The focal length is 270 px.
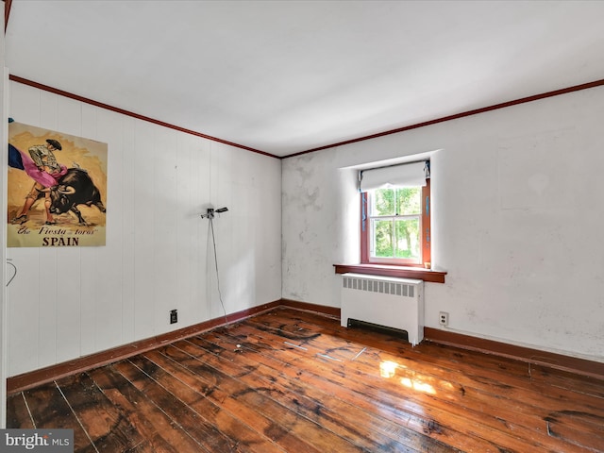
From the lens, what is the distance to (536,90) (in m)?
2.42

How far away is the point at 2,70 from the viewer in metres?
1.06

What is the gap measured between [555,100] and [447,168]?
1.00 m

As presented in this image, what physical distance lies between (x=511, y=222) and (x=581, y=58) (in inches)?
53.1

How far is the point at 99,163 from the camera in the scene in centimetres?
257

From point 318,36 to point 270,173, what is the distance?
8.99ft

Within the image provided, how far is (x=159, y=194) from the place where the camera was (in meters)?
3.01

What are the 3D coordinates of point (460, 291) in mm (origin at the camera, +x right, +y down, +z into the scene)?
(1679, 687, 2916)

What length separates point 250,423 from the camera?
1.75 m

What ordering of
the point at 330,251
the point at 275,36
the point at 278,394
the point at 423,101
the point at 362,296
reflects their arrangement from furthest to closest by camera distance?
the point at 330,251, the point at 362,296, the point at 423,101, the point at 278,394, the point at 275,36

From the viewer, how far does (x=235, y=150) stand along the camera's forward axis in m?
3.84

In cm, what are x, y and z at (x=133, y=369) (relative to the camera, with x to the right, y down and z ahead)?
(-149, 127, 243)

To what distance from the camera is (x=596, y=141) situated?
2314mm

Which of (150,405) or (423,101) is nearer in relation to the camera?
(150,405)

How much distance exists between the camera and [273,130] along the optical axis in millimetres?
3320

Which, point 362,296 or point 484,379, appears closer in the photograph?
point 484,379

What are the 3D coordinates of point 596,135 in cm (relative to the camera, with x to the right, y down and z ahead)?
(249, -77, 231)

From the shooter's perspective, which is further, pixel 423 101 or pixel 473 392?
pixel 423 101

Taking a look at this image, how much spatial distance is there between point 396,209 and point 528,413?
7.76ft

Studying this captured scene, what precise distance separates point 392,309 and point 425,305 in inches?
15.0

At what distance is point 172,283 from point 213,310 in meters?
0.67

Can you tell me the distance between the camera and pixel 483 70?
6.89 ft

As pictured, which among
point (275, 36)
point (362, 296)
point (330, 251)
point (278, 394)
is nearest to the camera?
point (275, 36)
